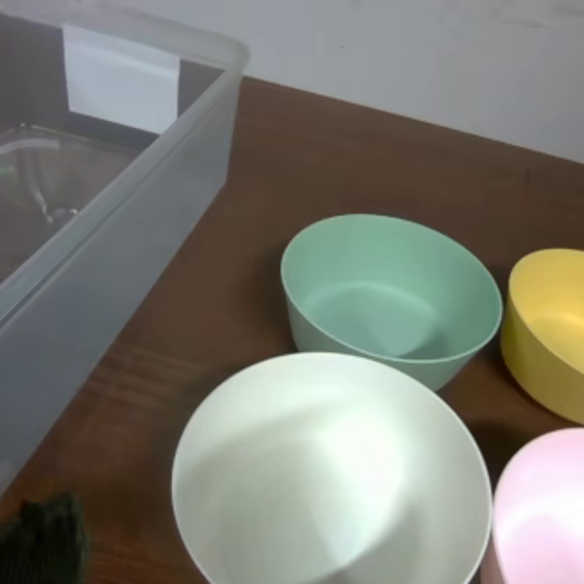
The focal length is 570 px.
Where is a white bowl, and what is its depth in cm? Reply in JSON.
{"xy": [332, 481], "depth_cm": 26.0}
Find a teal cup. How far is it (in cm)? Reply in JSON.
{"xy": [393, 297], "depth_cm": 36.4}
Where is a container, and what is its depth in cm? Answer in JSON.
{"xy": [20, 121], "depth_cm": 41.7}
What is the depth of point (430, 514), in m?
0.24
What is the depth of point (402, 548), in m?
0.24
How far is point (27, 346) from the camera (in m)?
0.20
